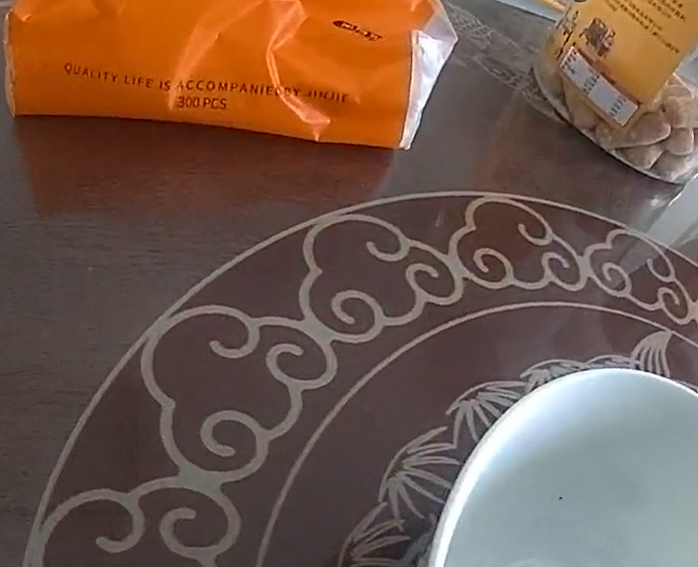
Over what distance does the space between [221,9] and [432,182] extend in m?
0.10

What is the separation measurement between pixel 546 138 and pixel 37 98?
0.21 m

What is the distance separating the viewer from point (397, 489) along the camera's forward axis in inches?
5.90

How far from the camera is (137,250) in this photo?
17.3 cm

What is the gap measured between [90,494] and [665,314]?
0.698ft

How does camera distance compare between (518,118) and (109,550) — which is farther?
(518,118)

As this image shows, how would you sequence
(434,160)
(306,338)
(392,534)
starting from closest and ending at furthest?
(392,534)
(306,338)
(434,160)

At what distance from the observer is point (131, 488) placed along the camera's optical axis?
0.13m

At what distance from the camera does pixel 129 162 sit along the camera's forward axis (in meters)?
0.19

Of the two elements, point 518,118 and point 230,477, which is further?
point 518,118

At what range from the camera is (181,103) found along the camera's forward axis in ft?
0.64

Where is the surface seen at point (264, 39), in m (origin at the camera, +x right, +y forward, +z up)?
(-0.026, 0.189, 0.081)

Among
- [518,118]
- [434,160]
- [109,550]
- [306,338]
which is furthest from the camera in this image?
[518,118]

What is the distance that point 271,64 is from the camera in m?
0.19

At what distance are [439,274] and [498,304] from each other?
22mm

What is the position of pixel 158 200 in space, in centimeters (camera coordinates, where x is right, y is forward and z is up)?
(-5.9, 18.6, 2.8)

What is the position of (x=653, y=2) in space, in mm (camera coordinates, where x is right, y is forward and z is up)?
(122, 216, 126)

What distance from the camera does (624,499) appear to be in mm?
134

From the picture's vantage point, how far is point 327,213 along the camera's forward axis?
0.20 meters

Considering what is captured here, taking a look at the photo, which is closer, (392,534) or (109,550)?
(109,550)

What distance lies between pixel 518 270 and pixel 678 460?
0.10 meters

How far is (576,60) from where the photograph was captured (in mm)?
261

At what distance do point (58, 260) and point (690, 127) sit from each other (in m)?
0.26
